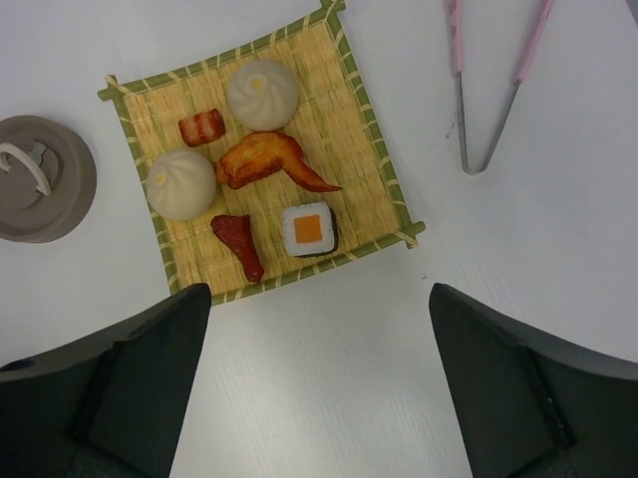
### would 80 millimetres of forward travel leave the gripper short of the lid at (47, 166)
yes

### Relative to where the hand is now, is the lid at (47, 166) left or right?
Confirmed: left.

